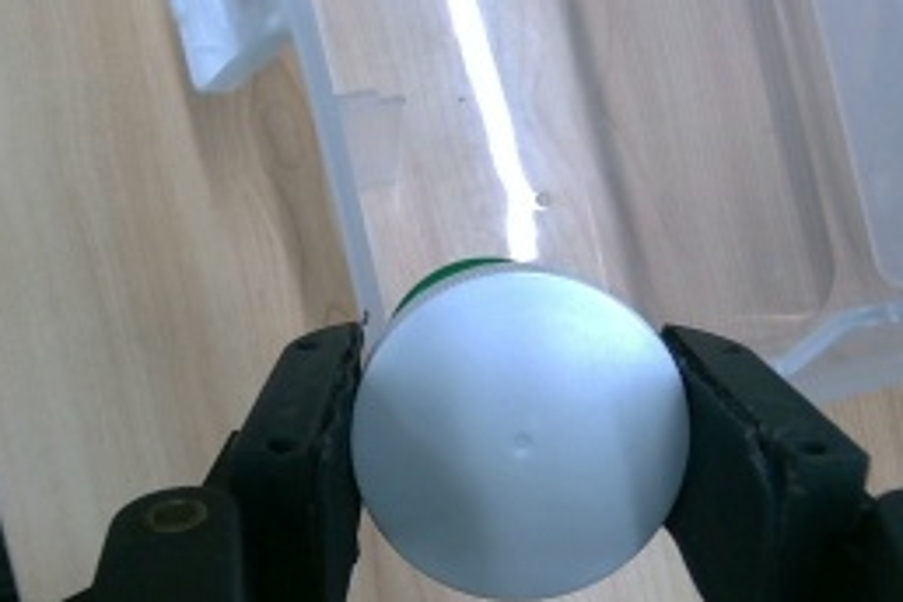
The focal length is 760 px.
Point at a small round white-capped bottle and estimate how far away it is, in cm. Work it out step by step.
Position in the image: (516, 432)
Edges: (364, 377), (676, 494)
Apparent size = √((676 − 364)² + (494 − 377)²) = 333 px
Actual size ≈ 3.8 cm
Depth = focal length × actual size / apparent size = 760 × 3.8 / 333 = 8.7 cm
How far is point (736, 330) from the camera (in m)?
0.29
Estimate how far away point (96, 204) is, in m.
0.28
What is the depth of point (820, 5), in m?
0.30
